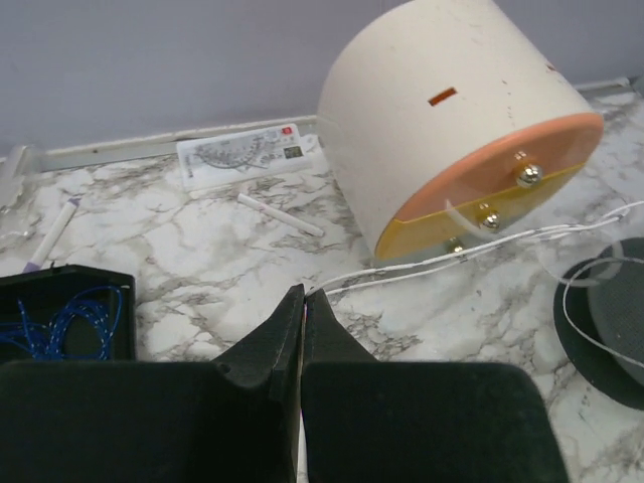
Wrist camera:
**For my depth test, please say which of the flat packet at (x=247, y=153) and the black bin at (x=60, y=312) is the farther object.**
the flat packet

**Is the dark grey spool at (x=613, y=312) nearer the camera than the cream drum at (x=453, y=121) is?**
no

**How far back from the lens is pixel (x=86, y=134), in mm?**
533 millimeters

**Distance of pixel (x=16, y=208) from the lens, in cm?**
49.1 centimeters

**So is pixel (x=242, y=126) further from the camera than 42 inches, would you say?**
no

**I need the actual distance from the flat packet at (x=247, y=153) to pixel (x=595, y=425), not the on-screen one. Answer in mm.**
555 millimeters

